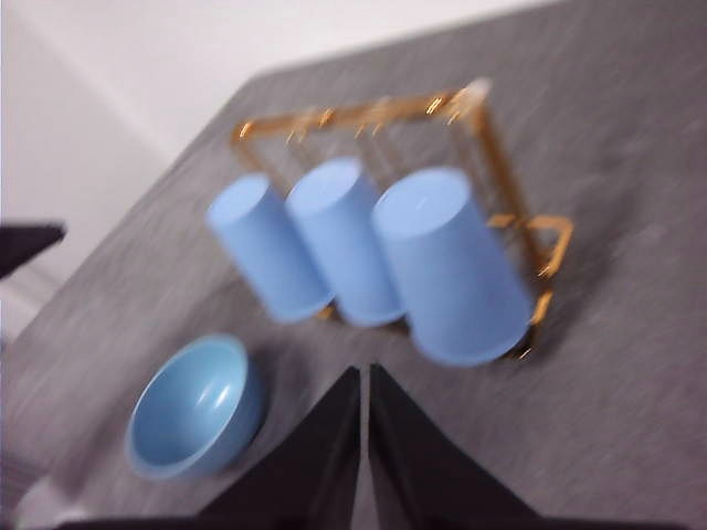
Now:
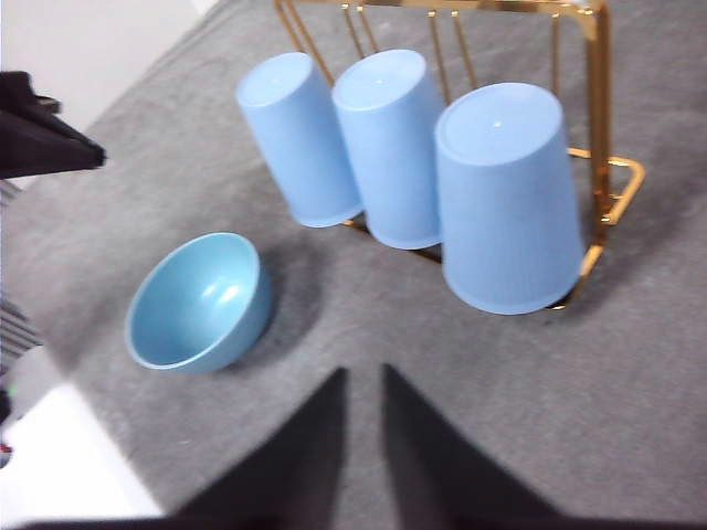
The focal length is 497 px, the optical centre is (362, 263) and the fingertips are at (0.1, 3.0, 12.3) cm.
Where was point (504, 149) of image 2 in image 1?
[430, 219]
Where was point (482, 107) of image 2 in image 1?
[407, 192]
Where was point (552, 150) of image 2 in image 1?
[469, 214]
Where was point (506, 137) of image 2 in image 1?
[430, 210]
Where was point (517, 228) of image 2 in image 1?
[460, 281]
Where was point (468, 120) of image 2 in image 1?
[399, 203]
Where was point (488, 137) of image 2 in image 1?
[416, 213]
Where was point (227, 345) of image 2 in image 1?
[225, 439]
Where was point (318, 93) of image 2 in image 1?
[275, 206]
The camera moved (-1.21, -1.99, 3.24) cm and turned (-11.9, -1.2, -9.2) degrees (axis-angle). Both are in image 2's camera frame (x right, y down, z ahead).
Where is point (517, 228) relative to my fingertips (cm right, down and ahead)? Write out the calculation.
Same point in image 1: (460, 281)
Lens distortion: small
With the camera's turn undone = (460, 281) rotated by (11.9, 1.2, 9.2) degrees = (476, 194)
Disparity in x = 476 - 517 = -41 px
Pixels from centre = 476 - 362 = 114 px
Depth = (focal length * move right - pixels from centre * move ahead) / disparity = (497 * (-1.21) - 114 * 3.24) / (-41) = (-601.37 - 369.36) / (-41) = -970.73 / (-41) = 23.7 cm
Right of the camera = (x - centre x) * depth / focal length = (517 - 362) * 23.7 / 497 = 7.4 cm
Down from the camera = (y - centre y) * depth / focal length = (228 - 263) * 23.7 / 497 = -1.7 cm
Offset = (right, down, depth) - fingertips = (7.4, -1.7, 23.7) - (0.1, 3.0, 12.3) = (7.3, -4.7, 11.4) cm
Between the fingers? no
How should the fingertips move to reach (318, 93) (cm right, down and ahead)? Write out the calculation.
Same point in image 1: (275, 206)
Lens distortion: small, but the point shifts too little to triangulate reliably
Depth: about 31.4 cm
Right of the camera = (x - centre x) * depth / focal length = (318 - 362) * 31.4 / 497 = -2.8 cm
Down from the camera = (y - centre y) * depth / focal length = (93 - 263) * 31.4 / 497 = -10.7 cm
Offset = (right, down, depth) - fingertips = (-2.8, -10.7, 31.4) - (0.1, 3.0, 12.3) = (-2.9, -13.7, 19.1) cm
Between the fingers? no
